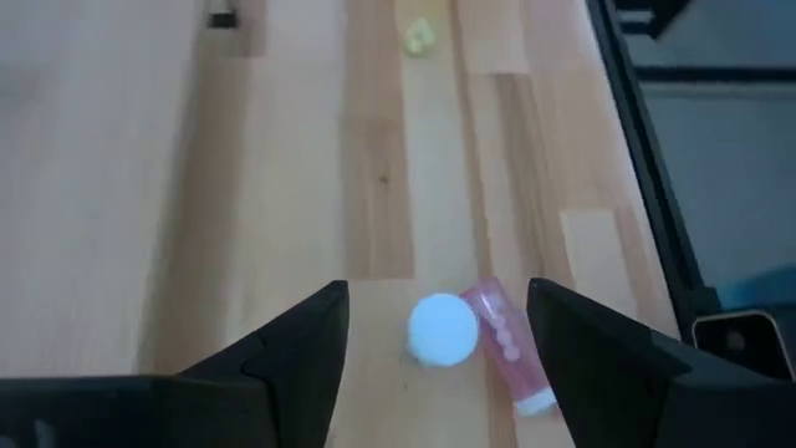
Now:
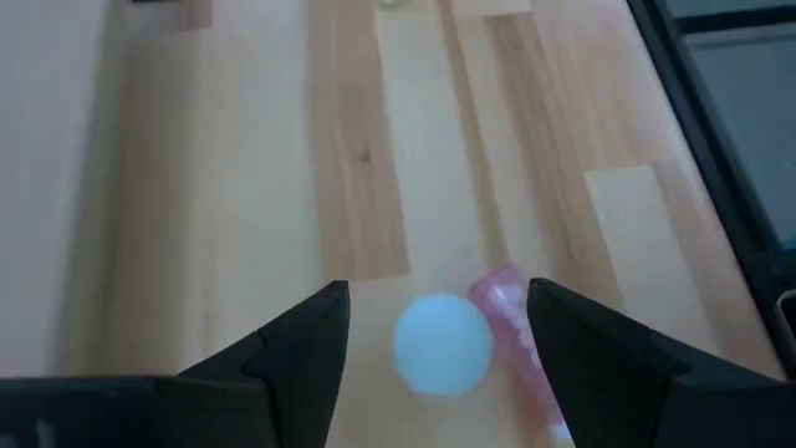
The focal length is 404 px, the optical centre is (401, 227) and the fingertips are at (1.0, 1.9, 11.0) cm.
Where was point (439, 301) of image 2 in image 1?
[444, 300]
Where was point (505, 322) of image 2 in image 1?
[486, 323]
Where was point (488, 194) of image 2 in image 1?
[482, 221]
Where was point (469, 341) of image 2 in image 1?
[464, 333]
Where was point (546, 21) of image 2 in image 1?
[540, 84]
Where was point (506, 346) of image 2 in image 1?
[486, 342]
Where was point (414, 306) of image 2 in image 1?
[424, 302]
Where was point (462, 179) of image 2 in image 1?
[462, 207]
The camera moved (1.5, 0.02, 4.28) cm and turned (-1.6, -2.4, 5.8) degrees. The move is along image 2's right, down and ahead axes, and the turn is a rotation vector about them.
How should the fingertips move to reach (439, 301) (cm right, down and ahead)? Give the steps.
In image 1: (444, 300)
Lens distortion: small
With the camera's turn undone = (444, 300) rotated by (1.6, 2.4, -5.8) degrees = (468, 283)
Shift in x = 468 - 439 = 29 px
Pixels from centre = 468 - 401 = 67 px
Depth = (focal length · move right - pixels from centre · move ahead) / shift = (404 · 1.5 - 67 · 4.28) / 29 = (606 - 286.76) / 29 = 319.24 / 29 = 11.0 cm
Right of the camera = (x - centre x) · depth / focal length = (439 - 401) · 11.0 / 404 = 1.0 cm
Down from the camera = (y - centre y) · depth / focal length = (301 - 227) · 11.0 / 404 = 2.0 cm
Offset = (right, down, depth) - fingertips = (1.0, 2.0, 11.0) - (1.0, 1.9, 11.0) = (0.0, 0.1, 0.0) cm
Between the fingers? yes
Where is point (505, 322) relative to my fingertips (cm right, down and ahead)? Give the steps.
In image 1: (486, 323)
Lens distortion: small
With the camera's turn undone = (486, 323) rotated by (1.6, 2.4, -5.8) degrees = (512, 302)
Shift in y = 302 - 322 = -20 px
Pixels from centre = 302 - 227 = 75 px
Depth = (focal length · move down - pixels from centre · move ahead) / shift = (404 · 0.02 - 75 · 4.28) / (-20) = (8.08 - 321) / (-20) = -312.92 / (-20) = 15.6 cm
Right of the camera = (x - centre x) · depth / focal length = (505 - 401) · 15.6 / 404 = 4.0 cm
Down from the camera = (y - centre y) · depth / focal length = (322 - 227) · 15.6 / 404 = 3.7 cm
Offset = (right, down, depth) - fingertips = (4.0, 3.7, 15.6) - (1.0, 1.9, 11.0) = (3.0, 1.8, 4.6) cm
Between the fingers? no
